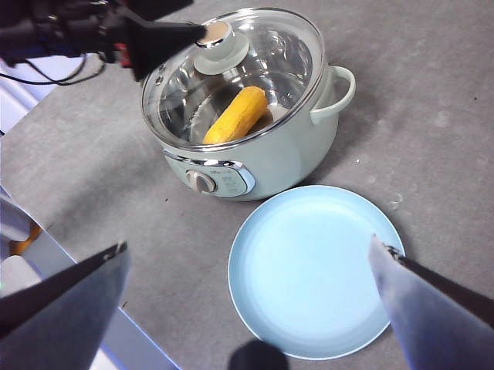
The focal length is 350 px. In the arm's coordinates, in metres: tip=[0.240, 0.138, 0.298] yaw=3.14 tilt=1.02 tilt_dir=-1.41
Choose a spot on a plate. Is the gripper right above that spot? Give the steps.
Plate: at (312, 266)
Where the gripper would land: (319, 368)
Gap right in the image ≈ 0.004 m
Gap up in the image ≈ 0.106 m
Image right, in the arm's axes = (cos(yaw), sin(yaw)) = (cos(3.14), sin(3.14)) = (-1.000, 0.002)
Image up, in the arm's axes = (-sin(yaw), cos(yaw)) = (-0.002, -1.000)
Move = gap right × image right + gap up × image up = 0.004 × (-1.000, 0.002) + 0.106 × (-0.002, -1.000) = (-0.004, -0.106) m
New position = tip + move = (0.240, 0.138) + (-0.004, -0.106) = (0.236, 0.032) m
Length of the move = √((-0.004)² + (-0.106)²) = 0.106 m
Lined up (within 0.02 m)? 0.106 ≥ 0.02, so no
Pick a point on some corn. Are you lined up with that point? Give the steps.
Corn: at (235, 115)
Where the gripper would land: (319, 368)
Gap right in the image ≈ -0.070 m
Gap up in the image ≈ 0.288 m
Image right, in the arm's axes = (cos(yaw), sin(yaw)) = (cos(3.14), sin(3.14)) = (-1.000, 0.002)
Image up, in the arm's axes = (-sin(yaw), cos(yaw)) = (-0.002, -1.000)
Move = gap right × image right + gap up × image up = -0.070 × (-1.000, 0.002) + 0.288 × (-0.002, -1.000) = (0.069, -0.288) m
New position = tip + move = (0.240, 0.138) + (0.069, -0.288) = (0.309, -0.150) m
Length of the move = √(0.069² + (-0.288)²) = 0.296 m
Lined up (within 0.02 m)? 0.296 ≥ 0.02, so no
